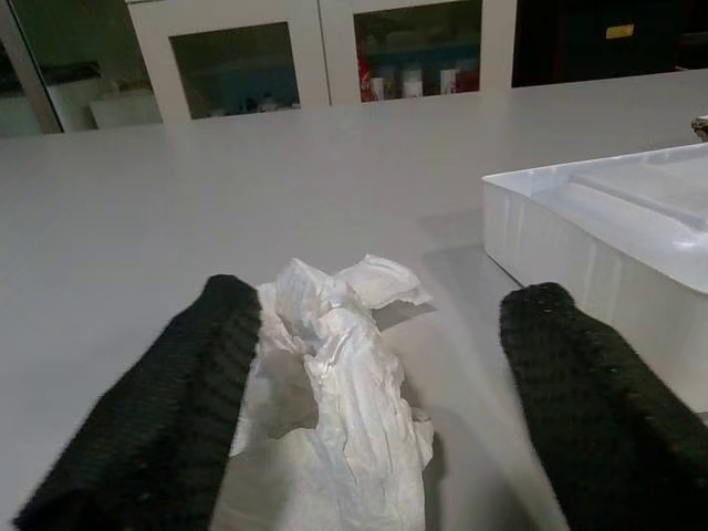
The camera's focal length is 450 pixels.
Input: Can you tell how far the crumpled white tissue located at (337, 409) is from the camera?
Output: Approximately 9.3 cm.
Input: Please report the distance between the lens and pixel (599, 343).
Output: Approximately 7.2 cm.
Input: Find the depth of pixel (211, 82).
Output: Approximately 90.3 cm.
